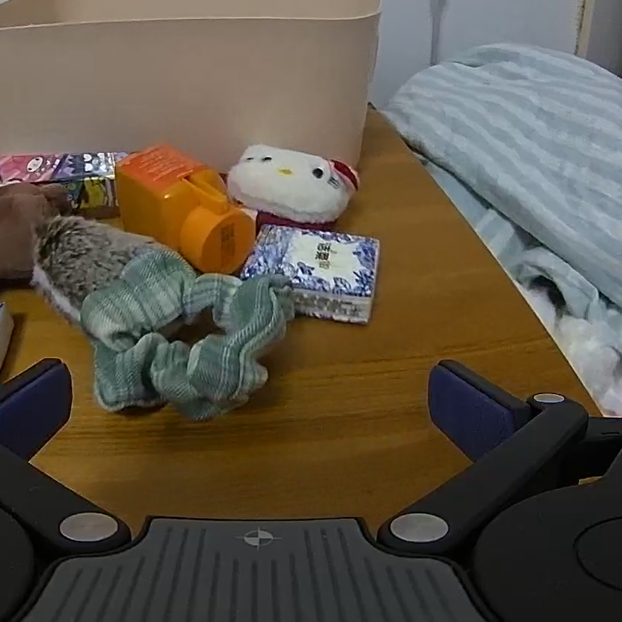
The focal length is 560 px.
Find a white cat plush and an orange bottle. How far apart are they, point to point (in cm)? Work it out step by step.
White cat plush: pixel (288, 189), depth ≈ 29.6 cm
Orange bottle: pixel (179, 212), depth ≈ 27.6 cm
Difference in the image plane ≈ 5.6 cm
Depth difference = 29.6 - 27.6 = 2.0 cm
Distance = √(difference in the image plane² + depth difference²) = √(5.6² + 2.0²) = 5.9 cm
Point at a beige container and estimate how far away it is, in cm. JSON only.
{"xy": [179, 85], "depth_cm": 32.1}
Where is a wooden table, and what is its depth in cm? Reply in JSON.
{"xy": [374, 384], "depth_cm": 23.4}
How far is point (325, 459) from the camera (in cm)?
20.4
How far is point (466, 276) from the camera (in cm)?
29.5
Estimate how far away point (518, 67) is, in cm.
49.6
